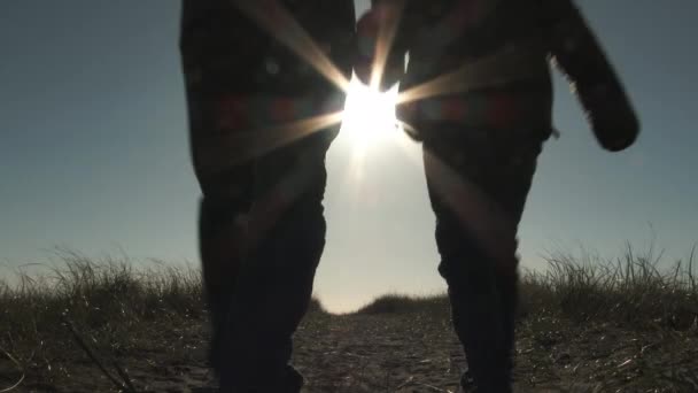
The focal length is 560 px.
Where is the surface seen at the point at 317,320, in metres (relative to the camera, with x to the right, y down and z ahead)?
(-0.29, 1.15, 5.23)

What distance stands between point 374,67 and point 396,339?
2706 millimetres

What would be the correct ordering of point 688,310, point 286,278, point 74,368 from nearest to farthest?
1. point 286,278
2. point 74,368
3. point 688,310

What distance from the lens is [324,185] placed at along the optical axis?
141 cm

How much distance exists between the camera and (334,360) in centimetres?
275

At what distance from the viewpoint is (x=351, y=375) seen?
7.61 ft

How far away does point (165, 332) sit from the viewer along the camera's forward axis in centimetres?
282

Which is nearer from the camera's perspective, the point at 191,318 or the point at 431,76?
the point at 431,76

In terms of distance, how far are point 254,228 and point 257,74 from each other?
359 millimetres

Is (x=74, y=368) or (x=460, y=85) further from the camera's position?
(x=74, y=368)

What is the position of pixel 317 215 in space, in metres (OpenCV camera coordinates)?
(-0.08, 0.05, 1.37)

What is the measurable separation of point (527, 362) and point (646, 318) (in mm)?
741

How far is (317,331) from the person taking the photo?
431cm

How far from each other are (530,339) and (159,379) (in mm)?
1984

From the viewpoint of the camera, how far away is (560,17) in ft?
5.12

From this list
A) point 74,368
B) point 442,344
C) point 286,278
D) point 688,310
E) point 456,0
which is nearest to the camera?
point 286,278

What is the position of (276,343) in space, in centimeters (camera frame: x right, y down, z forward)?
(-16, 33, 125)

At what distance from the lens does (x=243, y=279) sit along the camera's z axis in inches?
50.5

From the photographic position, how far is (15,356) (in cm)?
176

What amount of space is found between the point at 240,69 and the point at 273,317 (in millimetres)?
582

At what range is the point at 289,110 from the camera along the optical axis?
4.27 feet

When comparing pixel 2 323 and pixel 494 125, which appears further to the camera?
pixel 2 323

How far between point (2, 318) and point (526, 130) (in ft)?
7.29
